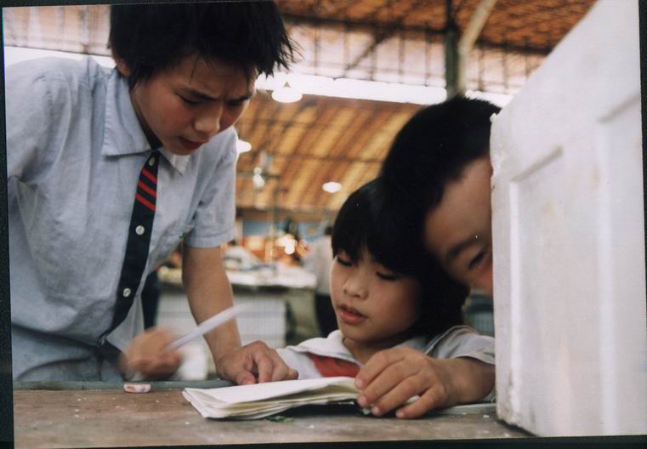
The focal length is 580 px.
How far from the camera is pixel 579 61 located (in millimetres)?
702

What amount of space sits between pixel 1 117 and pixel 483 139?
955mm

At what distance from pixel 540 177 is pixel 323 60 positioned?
0.59 metres

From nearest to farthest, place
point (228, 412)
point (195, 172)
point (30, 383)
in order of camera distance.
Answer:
point (228, 412)
point (30, 383)
point (195, 172)

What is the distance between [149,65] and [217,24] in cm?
15

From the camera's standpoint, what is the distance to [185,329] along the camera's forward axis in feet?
4.22

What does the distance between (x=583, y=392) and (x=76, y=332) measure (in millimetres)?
921

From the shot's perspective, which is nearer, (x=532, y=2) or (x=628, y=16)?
(x=628, y=16)

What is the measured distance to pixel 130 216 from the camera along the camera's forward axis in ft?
3.85

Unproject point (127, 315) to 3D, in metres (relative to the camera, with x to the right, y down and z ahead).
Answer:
(-0.41, 0.19, 1.21)

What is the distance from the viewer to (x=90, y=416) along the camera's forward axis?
847 millimetres

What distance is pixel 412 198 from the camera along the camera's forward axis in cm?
111

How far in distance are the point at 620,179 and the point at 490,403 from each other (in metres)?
0.42

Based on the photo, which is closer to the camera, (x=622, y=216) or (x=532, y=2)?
(x=622, y=216)

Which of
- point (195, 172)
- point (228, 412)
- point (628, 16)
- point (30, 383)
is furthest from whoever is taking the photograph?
point (195, 172)

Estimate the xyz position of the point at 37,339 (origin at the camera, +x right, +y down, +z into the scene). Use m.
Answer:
(-0.56, 0.23, 1.16)

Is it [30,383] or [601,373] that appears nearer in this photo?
[601,373]

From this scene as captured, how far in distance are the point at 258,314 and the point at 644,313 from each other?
0.99 meters

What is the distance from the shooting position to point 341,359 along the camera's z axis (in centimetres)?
122

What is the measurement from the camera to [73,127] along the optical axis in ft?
3.64

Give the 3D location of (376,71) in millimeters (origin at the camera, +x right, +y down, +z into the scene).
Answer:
(115, -334, 1279)

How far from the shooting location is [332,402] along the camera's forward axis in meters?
0.86

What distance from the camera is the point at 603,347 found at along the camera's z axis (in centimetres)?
71
